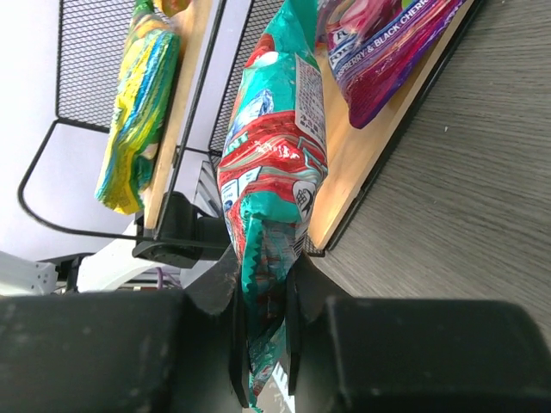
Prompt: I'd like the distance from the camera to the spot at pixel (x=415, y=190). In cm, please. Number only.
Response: 24

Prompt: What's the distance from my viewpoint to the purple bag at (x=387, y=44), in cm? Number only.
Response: 21

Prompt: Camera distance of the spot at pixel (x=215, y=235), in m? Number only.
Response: 0.45

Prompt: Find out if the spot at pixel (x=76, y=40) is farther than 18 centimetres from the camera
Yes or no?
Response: Yes.

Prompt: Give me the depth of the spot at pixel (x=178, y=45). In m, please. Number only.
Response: 0.17

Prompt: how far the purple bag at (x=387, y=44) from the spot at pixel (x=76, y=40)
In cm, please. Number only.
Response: 26

